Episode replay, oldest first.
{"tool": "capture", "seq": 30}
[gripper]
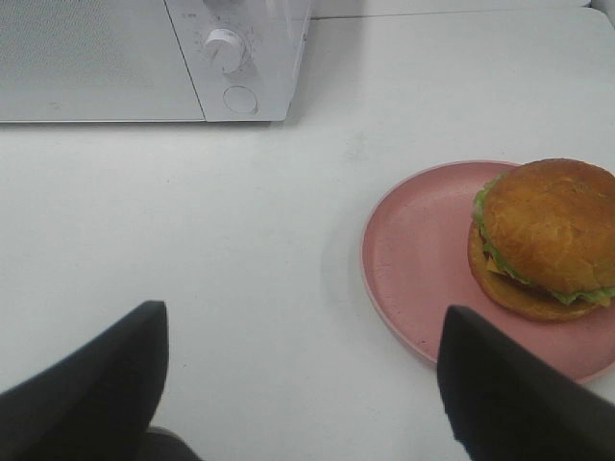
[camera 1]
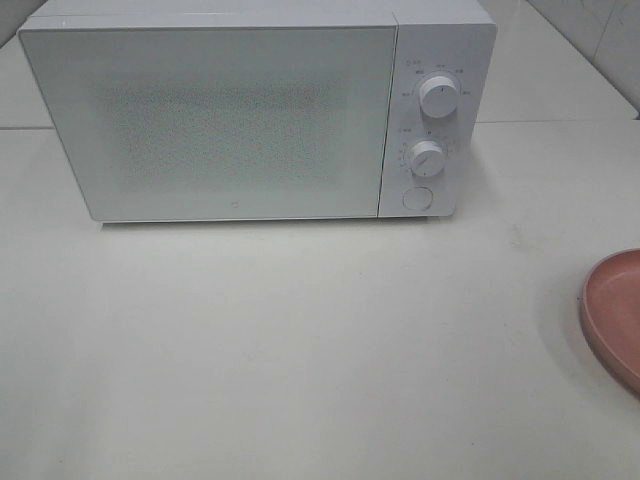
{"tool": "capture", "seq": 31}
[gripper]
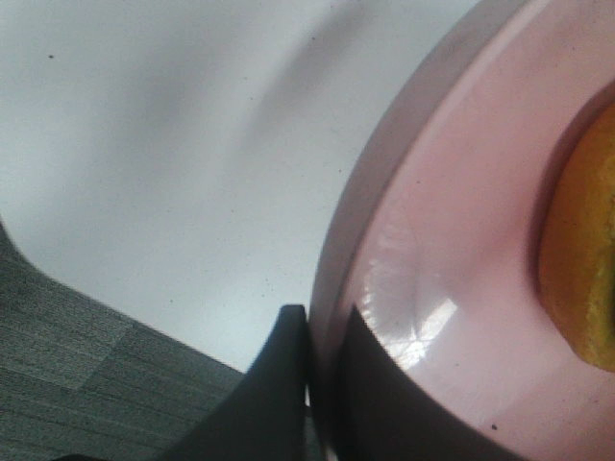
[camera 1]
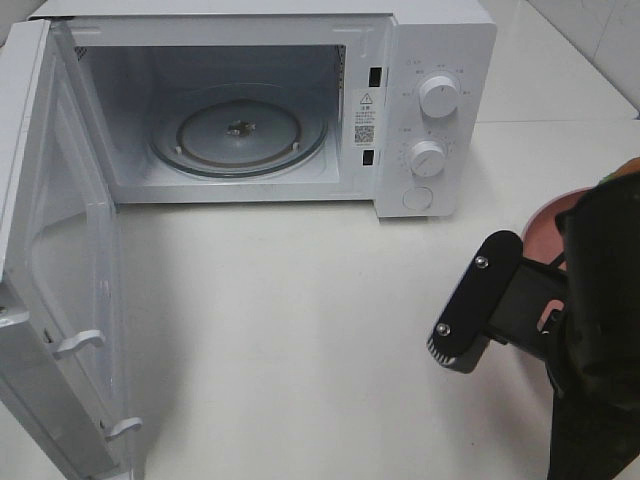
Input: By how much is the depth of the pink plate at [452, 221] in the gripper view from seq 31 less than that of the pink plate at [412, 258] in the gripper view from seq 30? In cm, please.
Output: 28.0
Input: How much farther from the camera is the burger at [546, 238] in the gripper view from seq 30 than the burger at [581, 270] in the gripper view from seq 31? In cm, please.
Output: 16.3
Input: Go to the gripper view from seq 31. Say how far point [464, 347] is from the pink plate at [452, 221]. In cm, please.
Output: 4.2
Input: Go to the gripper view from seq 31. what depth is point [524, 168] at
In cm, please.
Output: 13.4
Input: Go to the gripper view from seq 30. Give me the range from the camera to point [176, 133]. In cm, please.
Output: 55.5
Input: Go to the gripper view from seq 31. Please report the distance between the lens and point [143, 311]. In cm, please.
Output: 21.4
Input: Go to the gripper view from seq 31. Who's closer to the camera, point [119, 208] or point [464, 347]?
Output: point [464, 347]
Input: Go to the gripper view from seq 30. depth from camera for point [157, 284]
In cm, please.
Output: 42.4
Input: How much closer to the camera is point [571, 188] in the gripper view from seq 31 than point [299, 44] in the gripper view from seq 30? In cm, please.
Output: 43.2
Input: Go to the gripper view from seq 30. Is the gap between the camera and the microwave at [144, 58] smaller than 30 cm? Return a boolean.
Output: false
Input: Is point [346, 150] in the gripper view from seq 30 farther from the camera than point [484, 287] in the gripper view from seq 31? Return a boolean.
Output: true
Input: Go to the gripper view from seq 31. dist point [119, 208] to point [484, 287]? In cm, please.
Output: 13.6
